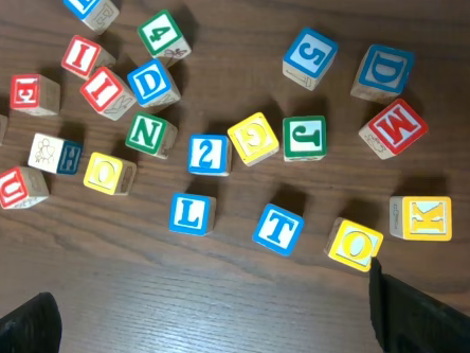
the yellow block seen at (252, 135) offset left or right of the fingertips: 1.4 in right
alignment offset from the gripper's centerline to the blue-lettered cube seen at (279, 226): 2.1 in right / 2.4 in down
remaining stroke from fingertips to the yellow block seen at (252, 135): 7.2 in
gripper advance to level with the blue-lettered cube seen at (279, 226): 5.8 in
